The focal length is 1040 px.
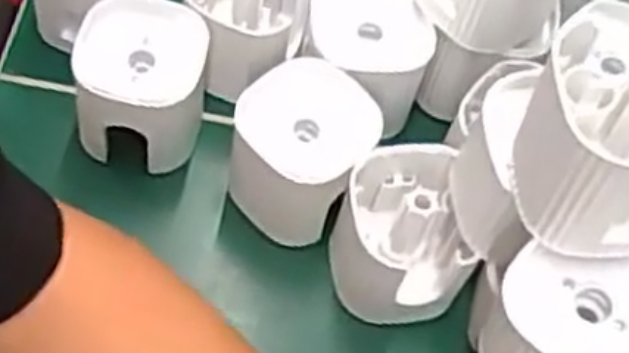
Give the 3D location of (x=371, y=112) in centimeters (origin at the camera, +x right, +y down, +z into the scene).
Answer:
(2.4, -2.7, 43.8)

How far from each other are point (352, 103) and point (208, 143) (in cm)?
9.6

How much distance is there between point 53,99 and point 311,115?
13.7 centimetres

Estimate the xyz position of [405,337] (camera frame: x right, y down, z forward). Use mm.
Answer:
(39, 70, 464)

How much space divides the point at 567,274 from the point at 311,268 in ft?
0.484

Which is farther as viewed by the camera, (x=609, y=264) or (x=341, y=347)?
(x=341, y=347)

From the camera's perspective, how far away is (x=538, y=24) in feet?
1.418

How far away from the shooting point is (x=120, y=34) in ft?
1.466

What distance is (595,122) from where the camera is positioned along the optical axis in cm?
29.9

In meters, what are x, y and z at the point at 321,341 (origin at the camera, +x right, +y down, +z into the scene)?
(0.003, 0.076, 0.484)

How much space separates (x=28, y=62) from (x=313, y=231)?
0.171 metres

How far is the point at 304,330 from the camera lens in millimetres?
488

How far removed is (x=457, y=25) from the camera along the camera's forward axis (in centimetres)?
44.5

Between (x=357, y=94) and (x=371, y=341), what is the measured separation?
11.3cm

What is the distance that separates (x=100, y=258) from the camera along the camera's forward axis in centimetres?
36.9

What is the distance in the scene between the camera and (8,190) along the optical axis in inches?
13.87

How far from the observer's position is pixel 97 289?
1.193 feet

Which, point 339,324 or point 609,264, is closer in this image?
point 609,264

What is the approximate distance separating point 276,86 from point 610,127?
17.2cm

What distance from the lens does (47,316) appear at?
1.194 ft
